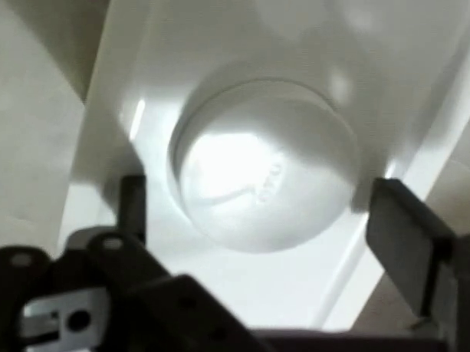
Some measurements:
Prompt: The lid width? Report lengths in centimetres. Return JSON.
Response: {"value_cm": 5.2}

Prompt: Need depth of the lid from the camera. Report lengths in centimetres. Return JSON.
Response: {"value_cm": 15.3}

